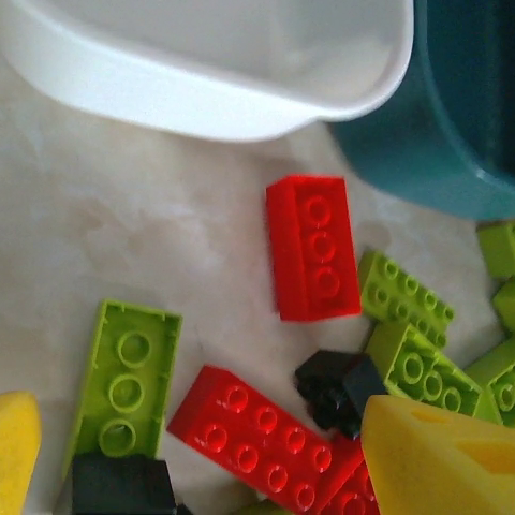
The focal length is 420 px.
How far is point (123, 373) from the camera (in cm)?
15.4
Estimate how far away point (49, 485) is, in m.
0.150
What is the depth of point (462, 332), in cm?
25.3
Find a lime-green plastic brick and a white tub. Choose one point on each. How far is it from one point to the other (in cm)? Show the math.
Lime-green plastic brick: pixel (511, 372), depth ~ 24.0 cm
White tub: pixel (206, 88), depth ~ 12.9 cm
Difference across the image ~ 21.3 cm
Depth difference = 24.0 - 12.9 = 11.1 cm
Total distance = sqrt(difference across the image**2 + depth difference**2) = sqrt(21.3**2 + 11.1**2) = 24.0 cm
